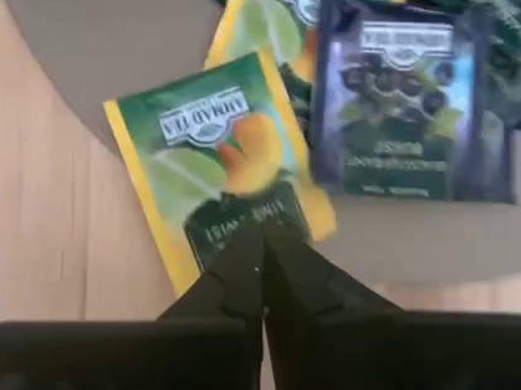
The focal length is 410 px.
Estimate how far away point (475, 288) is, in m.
0.162
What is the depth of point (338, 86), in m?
0.152
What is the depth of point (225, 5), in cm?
16.0
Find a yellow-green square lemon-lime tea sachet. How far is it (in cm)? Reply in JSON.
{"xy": [209, 137], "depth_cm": 14.8}
